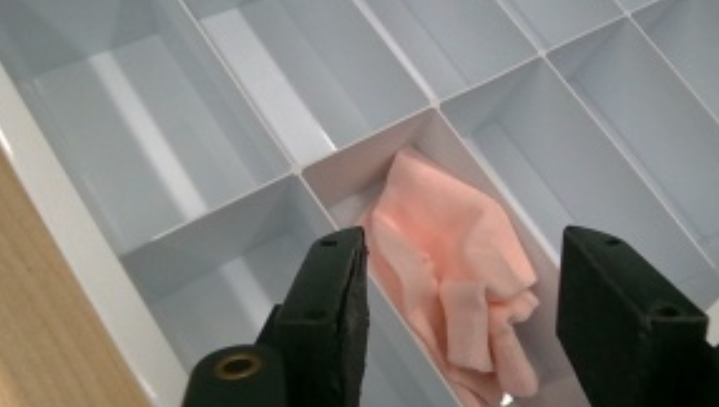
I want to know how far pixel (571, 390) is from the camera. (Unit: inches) I'd say 7in.
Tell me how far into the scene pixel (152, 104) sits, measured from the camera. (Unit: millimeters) It's roughly 242mm from the lens.
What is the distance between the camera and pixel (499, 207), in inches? Pixel (499, 207) sits about 8in away.
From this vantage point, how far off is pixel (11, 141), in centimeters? Close to 14cm.
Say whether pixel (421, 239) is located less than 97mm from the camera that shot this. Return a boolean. False
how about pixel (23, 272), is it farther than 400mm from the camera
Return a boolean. False
